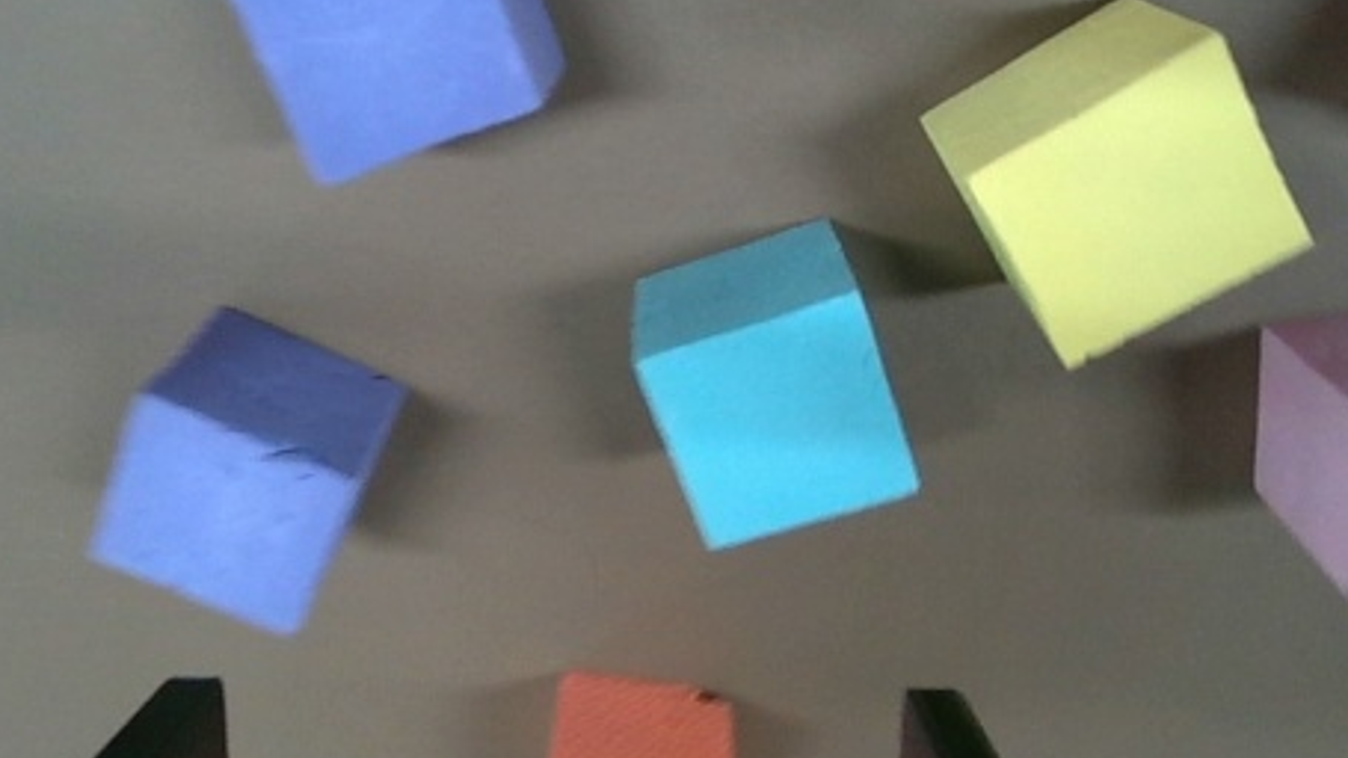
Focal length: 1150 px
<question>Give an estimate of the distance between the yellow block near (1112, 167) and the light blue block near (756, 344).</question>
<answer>3.7 in.</answer>
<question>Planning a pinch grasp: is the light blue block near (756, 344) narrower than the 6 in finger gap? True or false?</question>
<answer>True.</answer>
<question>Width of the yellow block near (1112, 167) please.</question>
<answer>2.6 in.</answer>
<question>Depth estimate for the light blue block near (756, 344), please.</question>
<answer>11.4 in.</answer>
